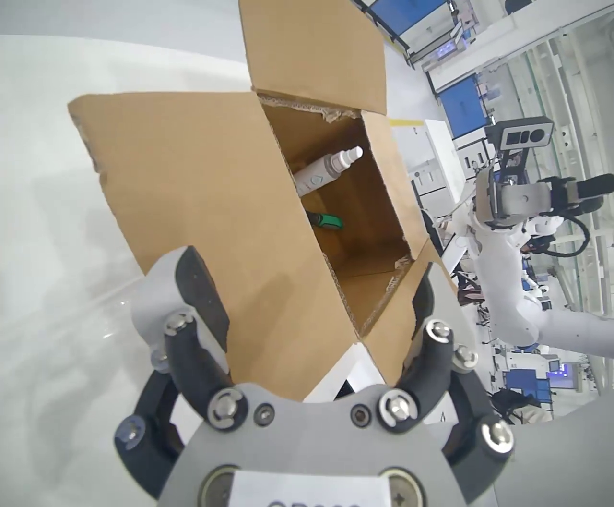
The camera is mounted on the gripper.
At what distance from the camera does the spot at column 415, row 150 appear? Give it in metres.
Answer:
The camera is 3.482 m from the spot at column 415, row 150.
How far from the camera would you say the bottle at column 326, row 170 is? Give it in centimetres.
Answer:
It's about 34.4 cm away.
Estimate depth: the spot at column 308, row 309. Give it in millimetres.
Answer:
188 mm.
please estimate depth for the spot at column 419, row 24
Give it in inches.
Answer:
Looks like 139.9 in.
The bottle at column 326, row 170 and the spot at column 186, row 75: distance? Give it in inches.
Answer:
Straight line: 9.4 in.
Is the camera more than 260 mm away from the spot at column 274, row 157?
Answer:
Nope
